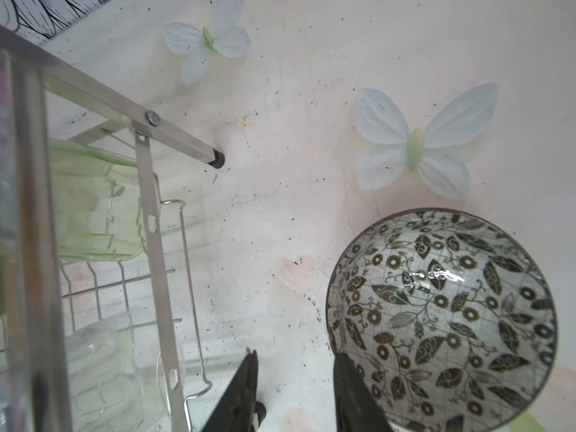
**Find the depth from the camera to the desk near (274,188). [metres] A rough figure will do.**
0.23

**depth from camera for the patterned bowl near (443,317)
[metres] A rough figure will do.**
0.16

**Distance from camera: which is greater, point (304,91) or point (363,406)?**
point (304,91)

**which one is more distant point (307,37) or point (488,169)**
point (307,37)

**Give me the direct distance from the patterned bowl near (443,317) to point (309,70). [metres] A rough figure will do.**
0.22

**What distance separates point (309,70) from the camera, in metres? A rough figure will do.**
0.23

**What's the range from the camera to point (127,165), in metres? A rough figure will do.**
0.18

